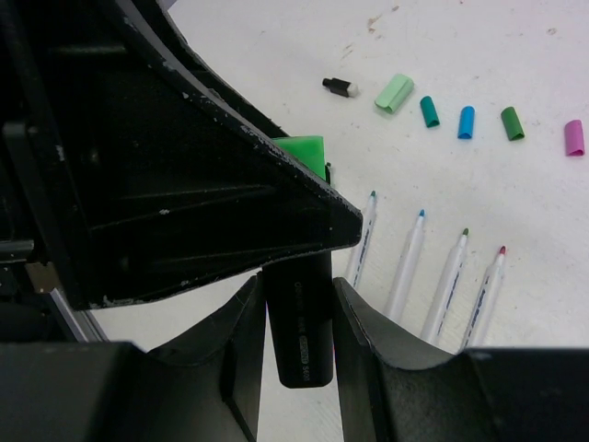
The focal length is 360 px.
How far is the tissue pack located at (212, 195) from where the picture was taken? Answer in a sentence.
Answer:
I can't answer that: there isn't a tissue pack in the photo.
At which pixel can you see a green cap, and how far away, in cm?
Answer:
(304, 152), 12.1 cm
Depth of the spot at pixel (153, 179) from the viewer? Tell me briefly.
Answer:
Somewhere near 9.3 cm.
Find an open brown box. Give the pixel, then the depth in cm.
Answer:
I can't spot any open brown box.
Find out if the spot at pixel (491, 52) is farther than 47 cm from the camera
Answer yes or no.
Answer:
no
